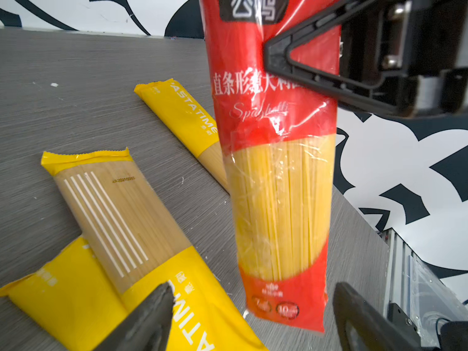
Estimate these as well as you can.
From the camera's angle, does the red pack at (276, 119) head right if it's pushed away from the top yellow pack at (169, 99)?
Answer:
Yes
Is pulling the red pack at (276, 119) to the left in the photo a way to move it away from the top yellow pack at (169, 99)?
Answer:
No
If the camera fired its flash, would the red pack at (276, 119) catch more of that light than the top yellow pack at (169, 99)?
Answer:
Yes
